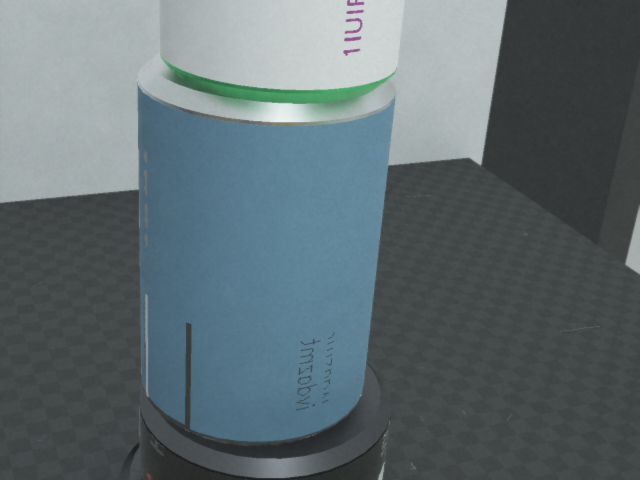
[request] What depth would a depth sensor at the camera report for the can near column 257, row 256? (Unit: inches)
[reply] about 10.1 inches
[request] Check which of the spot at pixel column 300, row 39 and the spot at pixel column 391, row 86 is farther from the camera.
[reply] the spot at pixel column 391, row 86
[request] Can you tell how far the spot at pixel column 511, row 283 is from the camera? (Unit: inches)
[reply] about 21.6 inches
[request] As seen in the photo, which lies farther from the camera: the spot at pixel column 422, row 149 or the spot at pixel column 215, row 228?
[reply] the spot at pixel column 422, row 149
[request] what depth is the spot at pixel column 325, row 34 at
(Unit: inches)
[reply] about 9.1 inches
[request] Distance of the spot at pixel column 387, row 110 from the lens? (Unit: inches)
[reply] about 10.3 inches
